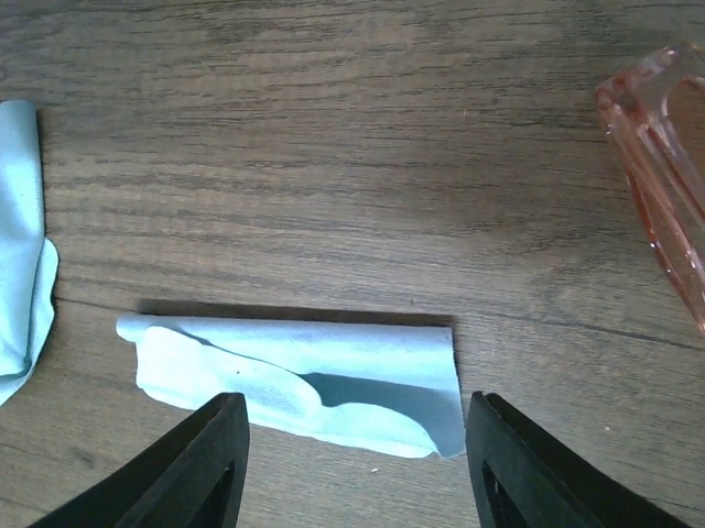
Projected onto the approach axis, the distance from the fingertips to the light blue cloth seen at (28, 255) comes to 10.8 cm.
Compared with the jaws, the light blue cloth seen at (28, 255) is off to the left.
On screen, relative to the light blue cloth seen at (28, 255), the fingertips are lower.
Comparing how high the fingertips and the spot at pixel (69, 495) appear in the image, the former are higher.
